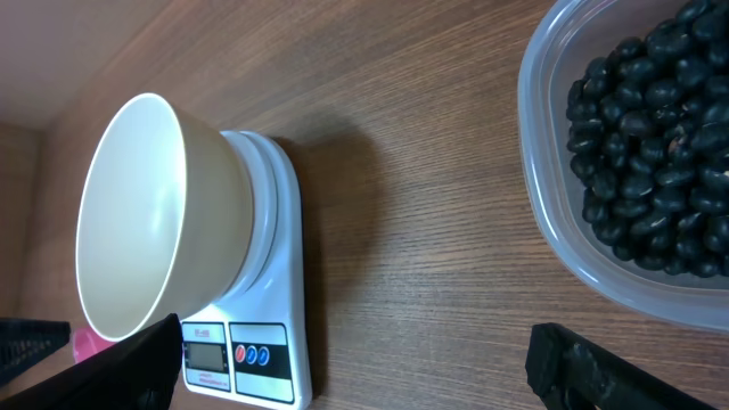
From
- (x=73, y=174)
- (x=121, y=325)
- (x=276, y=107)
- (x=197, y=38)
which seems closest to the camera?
(x=121, y=325)

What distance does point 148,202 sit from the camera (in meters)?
0.32

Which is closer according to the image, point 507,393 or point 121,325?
point 507,393

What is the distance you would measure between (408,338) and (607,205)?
13.7 centimetres

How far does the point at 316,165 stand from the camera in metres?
0.29

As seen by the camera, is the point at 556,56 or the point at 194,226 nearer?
the point at 556,56

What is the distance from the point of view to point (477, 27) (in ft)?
0.73

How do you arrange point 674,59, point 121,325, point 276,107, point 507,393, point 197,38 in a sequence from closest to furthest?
point 674,59
point 507,393
point 121,325
point 276,107
point 197,38

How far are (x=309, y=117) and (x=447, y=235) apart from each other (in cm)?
15.3

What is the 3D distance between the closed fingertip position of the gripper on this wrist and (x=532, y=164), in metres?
0.08

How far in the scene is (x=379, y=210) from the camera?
0.815 feet

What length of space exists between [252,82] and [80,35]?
1.317 feet

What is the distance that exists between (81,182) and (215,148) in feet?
1.77

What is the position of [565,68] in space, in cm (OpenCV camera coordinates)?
(7.6, -5.0, 13.6)

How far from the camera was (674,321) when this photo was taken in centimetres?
9.9

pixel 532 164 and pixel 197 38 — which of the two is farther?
pixel 197 38

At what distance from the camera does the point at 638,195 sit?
12.2 cm

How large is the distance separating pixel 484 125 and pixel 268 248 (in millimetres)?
166

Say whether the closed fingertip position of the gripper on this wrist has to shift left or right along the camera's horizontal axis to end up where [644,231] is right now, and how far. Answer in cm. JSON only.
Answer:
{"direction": "right", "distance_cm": 9.4}

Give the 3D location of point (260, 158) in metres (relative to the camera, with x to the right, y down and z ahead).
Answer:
(-0.075, -0.034, 0.275)

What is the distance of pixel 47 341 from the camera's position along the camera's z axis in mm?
390

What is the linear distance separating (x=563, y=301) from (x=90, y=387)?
0.18m

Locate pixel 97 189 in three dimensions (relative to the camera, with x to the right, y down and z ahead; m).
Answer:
(-0.216, -0.012, 0.301)

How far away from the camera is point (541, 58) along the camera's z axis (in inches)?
4.98

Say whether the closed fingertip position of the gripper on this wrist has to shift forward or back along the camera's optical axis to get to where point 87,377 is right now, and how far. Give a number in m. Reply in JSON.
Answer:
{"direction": "back", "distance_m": 0.031}

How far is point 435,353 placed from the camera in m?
0.21

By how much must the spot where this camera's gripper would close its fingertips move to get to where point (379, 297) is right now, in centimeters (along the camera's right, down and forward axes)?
(1.3, 2.6, 14.5)
